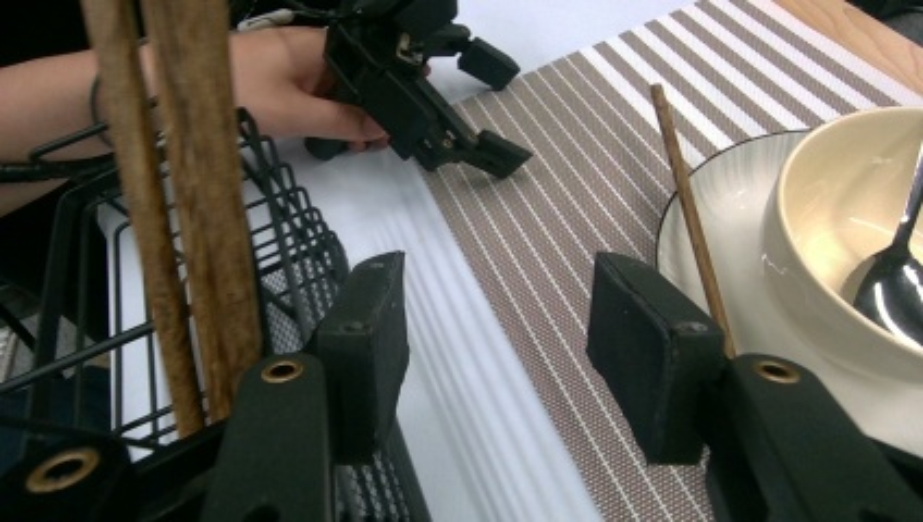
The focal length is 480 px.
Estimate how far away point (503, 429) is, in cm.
23.2
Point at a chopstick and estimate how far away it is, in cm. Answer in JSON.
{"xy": [175, 353], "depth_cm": 10.7}
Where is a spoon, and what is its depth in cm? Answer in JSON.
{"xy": [889, 294], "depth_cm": 19.6}
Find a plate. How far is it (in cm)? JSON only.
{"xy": [732, 181], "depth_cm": 26.3}
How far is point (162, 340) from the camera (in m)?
0.107
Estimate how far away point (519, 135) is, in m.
0.327
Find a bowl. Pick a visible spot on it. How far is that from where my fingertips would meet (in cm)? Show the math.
Where the fingertips would meet: at (497, 288), depth ≈ 11.2 cm
Bowl: at (837, 199), depth ≈ 23.4 cm
Forward = object depth - fingertip depth = 23.4 - 11.2 = 12.2 cm
Right of the fingertips ≈ 17.9 cm
Down from the fingertips ≈ -3.7 cm
Distance = √(forward² + right² + down²) = √(12.2² + 17.9² + (-3.7)²) = 22.0 cm
